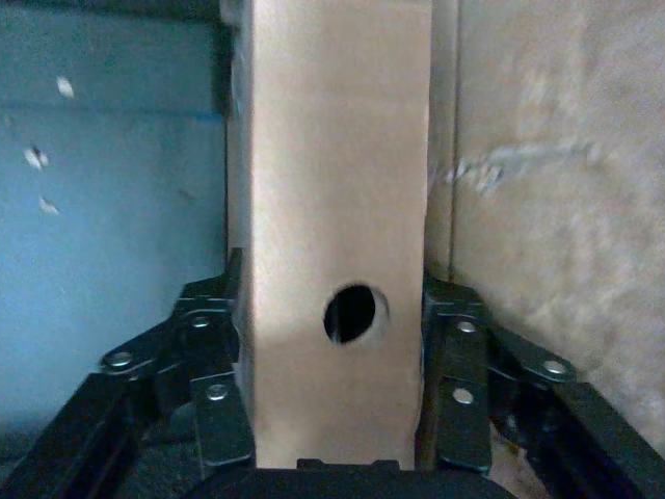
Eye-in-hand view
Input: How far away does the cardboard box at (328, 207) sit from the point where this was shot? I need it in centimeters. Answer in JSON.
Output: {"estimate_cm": 12.0}
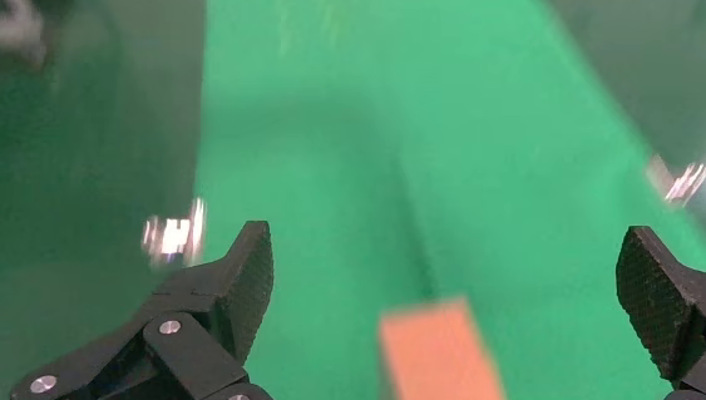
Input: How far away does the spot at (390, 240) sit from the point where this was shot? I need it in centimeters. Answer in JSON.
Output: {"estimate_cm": 62.6}
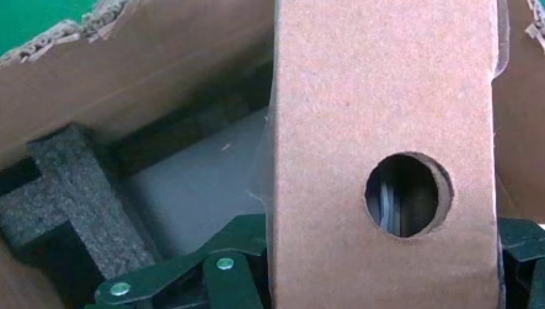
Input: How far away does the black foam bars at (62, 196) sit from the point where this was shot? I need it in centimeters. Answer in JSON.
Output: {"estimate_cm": 44.7}
